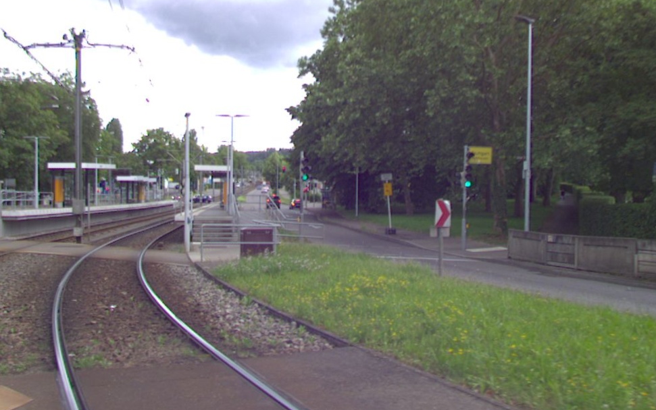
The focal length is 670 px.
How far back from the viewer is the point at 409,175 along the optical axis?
2429 inches

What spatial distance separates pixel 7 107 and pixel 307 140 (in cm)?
2807

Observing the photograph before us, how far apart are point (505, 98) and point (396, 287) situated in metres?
21.1

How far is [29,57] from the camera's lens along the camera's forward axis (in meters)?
24.2

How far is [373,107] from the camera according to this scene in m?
28.0

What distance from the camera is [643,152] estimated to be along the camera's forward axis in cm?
2491

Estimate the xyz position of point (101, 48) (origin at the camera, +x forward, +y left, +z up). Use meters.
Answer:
(24.80, 8.58, 5.70)

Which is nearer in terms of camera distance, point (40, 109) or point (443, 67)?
point (443, 67)

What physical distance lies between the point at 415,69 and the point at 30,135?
47978 mm

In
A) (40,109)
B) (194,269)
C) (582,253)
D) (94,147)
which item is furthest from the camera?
(94,147)

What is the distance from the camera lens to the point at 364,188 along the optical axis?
6442 cm

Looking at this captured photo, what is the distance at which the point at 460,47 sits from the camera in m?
27.3

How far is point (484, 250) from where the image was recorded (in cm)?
2594

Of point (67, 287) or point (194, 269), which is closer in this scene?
point (67, 287)

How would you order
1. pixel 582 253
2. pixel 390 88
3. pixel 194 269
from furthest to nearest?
1. pixel 390 88
2. pixel 582 253
3. pixel 194 269

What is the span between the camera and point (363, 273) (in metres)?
12.7

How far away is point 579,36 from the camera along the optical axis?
24824 millimetres

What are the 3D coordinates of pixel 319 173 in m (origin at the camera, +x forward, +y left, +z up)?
(67.43, 0.90, 3.04)

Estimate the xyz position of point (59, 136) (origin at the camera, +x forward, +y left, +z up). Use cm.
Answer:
(6867, 2810, 697)

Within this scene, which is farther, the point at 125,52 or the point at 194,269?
the point at 125,52

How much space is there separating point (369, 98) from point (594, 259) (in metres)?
13.4

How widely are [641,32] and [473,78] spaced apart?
20.3ft

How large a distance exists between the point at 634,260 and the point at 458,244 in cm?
1266
